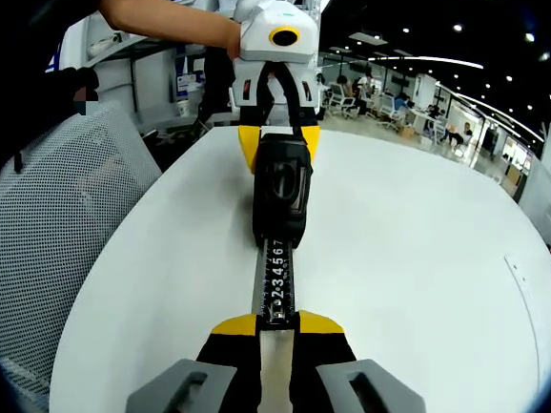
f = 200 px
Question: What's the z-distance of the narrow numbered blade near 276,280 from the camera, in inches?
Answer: About 5.3in.

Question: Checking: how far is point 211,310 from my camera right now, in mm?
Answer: About 127mm.

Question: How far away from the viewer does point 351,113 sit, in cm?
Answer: About 386.9cm.

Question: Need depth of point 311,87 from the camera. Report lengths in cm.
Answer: About 18.7cm.

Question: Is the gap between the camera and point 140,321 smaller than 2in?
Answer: No.

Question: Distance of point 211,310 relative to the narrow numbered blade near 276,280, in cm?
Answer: About 5.3cm.

